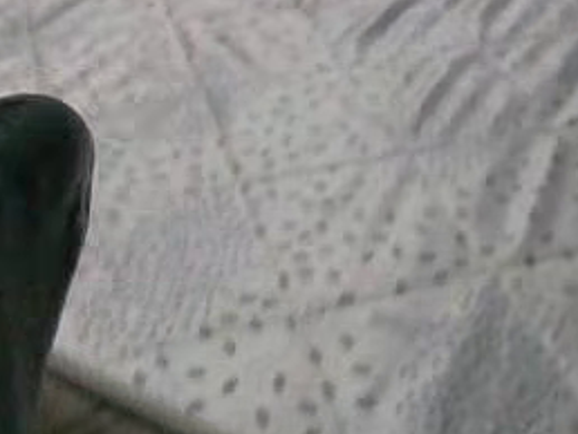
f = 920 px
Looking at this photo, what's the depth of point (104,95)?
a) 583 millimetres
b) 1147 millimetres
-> a
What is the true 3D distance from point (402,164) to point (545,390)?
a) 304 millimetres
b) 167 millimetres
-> b
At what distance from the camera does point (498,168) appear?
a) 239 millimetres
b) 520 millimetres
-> b
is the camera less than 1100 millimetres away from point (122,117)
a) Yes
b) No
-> a
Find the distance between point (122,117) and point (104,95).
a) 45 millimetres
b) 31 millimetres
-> b
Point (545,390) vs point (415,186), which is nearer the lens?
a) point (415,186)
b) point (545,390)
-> b
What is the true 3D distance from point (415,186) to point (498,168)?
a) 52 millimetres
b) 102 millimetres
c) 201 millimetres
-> a
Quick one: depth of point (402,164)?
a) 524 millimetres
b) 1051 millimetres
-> a
